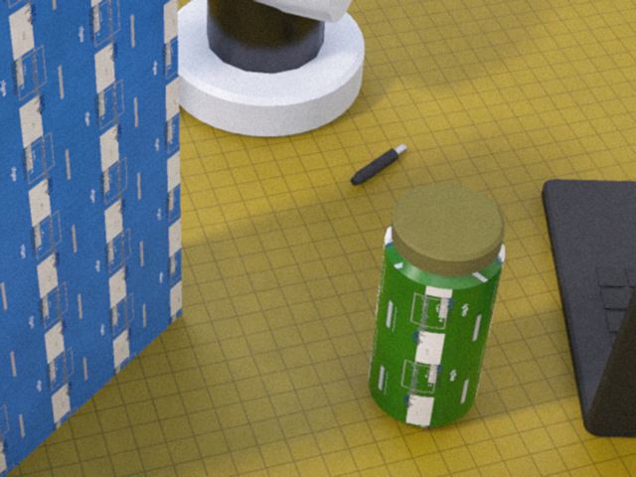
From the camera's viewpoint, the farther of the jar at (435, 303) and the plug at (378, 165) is the plug.
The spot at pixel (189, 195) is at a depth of 38.7 inches.
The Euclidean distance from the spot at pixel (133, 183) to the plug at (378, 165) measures 10.0 inches.
